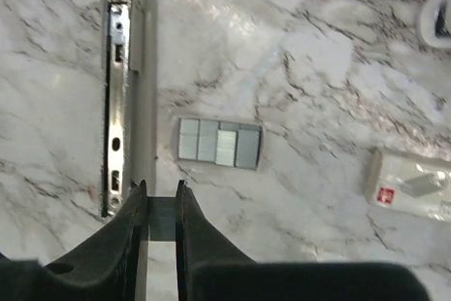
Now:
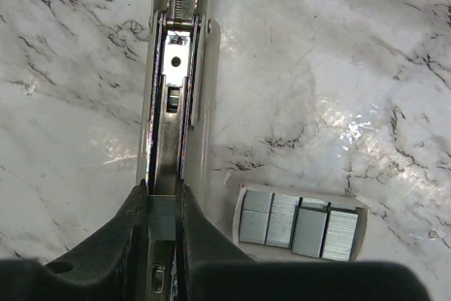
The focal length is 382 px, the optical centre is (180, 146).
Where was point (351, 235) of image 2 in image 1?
[257, 149]
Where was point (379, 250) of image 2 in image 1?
[284, 163]
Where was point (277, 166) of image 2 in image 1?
[204, 102]
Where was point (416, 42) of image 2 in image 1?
[297, 2]
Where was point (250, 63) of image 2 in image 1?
[180, 27]
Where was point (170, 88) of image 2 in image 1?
[116, 46]
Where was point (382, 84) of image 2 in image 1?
[275, 35]
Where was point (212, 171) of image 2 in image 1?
[159, 108]
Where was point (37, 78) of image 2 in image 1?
[34, 48]
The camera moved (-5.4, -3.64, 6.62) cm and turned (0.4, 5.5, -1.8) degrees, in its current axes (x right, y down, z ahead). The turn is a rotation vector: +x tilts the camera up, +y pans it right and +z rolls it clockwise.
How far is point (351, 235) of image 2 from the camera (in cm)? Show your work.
In image 1: (257, 149)
Lens distortion: small
Without the rotation = (257, 149) rotated by (-0.4, -5.5, 1.8) degrees = (219, 153)
Parallax in x = 219 − 351 = -132 px
Pixels from centre = 219 − 180 = 39 px
Depth = (focal length × move right − pixels from centre × move ahead) ÷ parallax = (382 × (-5.4) − 39 × 6.62) ÷ (-132) = (-2062.8 − 258.18) ÷ (-132) = -2320.98 ÷ (-132) = 17.6 cm
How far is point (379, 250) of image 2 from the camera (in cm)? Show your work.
In image 1: (284, 163)
Lens distortion: small
Without the rotation = (284, 163) rotated by (-0.4, -5.5, 1.8) degrees = (245, 168)
Parallax in x = 245 − 379 = -134 px
Pixels from centre = 245 − 180 = 65 px
Depth = (focal length × move right − pixels from centre × move ahead) ÷ parallax = (382 × (-5.4) − 65 × 6.62) ÷ (-134) = (-2062.8 − 430.3) ÷ (-134) = -2493.1 ÷ (-134) = 18.6 cm
